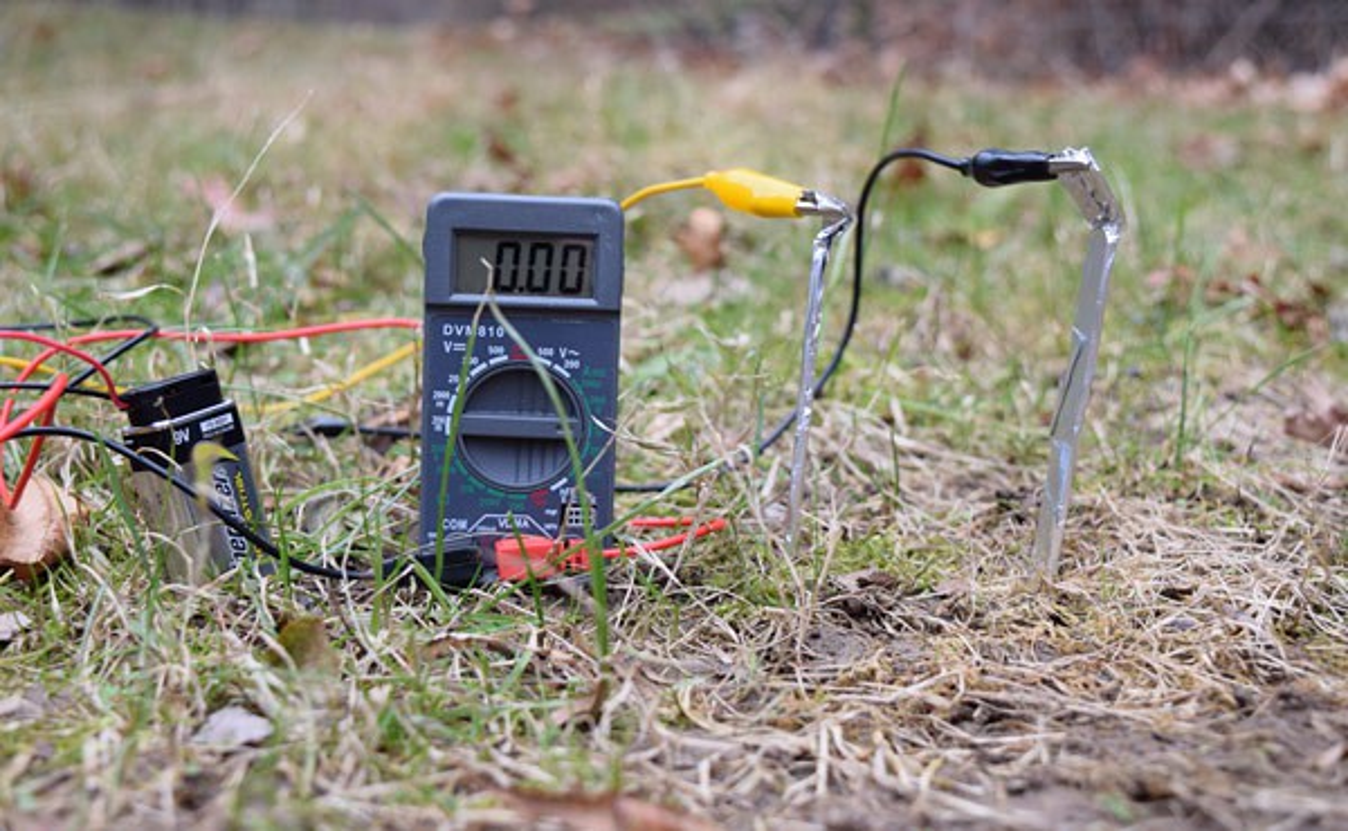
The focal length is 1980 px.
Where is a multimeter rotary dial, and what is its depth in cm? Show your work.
Position in the image: (517, 427)
Edge pixels: (493, 367), (542, 484)
Size in pixels = √((542 - 493)² + (484 - 367)²) = 127 px
Real size ≈ 3.1 cm
Depth = focal length · real size / size in pixels = 1980 · 3.1 / 127 = 48.3 cm
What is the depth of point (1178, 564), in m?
0.492
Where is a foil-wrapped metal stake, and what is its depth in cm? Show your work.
Position in the image: (1084, 346)
Edge pixels: (1052, 571), (1093, 158)
Size in pixels = √((1093 - 1052)² + (571 - 158)²) = 415 px
Real size ≈ 9.7 cm
Depth = focal length · real size / size in pixels = 1980 · 9.7 / 415 = 46.3 cm
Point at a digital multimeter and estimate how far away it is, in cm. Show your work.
Position in the image: (502, 378)
Edge pixels: (475, 567), (529, 198)
Size in pixels = √((529 - 475)² + (567 - 198)²) = 373 px
Real size ≈ 8.9 cm
Depth = focal length · real size / size in pixels = 1980 · 8.9 / 373 = 47.2 cm
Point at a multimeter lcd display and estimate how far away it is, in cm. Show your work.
Position in the image: (524, 263)
Edge pixels: (454, 261), (594, 268)
Size in pixels = √((594 - 454)² + (268 - 261)²) = 140 px
Real size ≈ 3.3 cm
Depth = focal length · real size / size in pixels = 1980 · 3.3 / 140 = 46.7 cm
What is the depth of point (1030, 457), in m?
0.571
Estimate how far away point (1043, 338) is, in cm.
66.7
